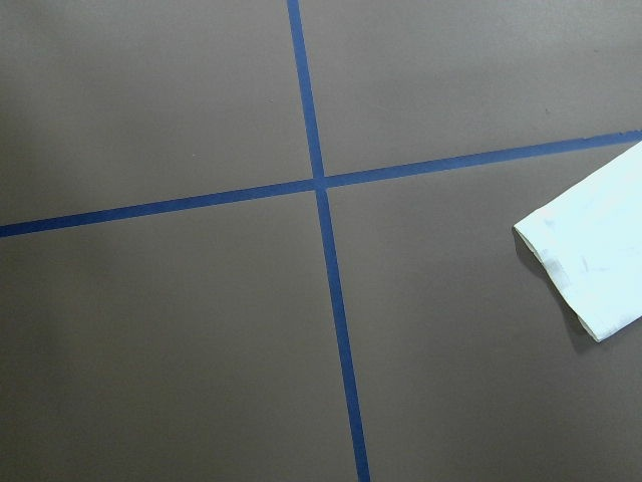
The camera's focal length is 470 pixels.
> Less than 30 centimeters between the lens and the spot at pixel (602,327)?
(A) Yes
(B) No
(B)
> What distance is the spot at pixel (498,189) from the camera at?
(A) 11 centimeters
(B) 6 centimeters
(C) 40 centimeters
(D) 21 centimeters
(C)
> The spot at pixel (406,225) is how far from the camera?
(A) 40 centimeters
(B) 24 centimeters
(A)
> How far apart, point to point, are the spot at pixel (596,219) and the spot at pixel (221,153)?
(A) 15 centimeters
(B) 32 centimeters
(B)
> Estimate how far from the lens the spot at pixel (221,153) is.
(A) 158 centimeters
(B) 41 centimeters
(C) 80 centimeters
(B)
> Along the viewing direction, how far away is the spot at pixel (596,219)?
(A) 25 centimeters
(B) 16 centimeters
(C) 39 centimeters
(C)
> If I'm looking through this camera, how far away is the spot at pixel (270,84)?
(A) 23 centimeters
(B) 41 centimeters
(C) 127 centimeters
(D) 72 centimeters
(B)
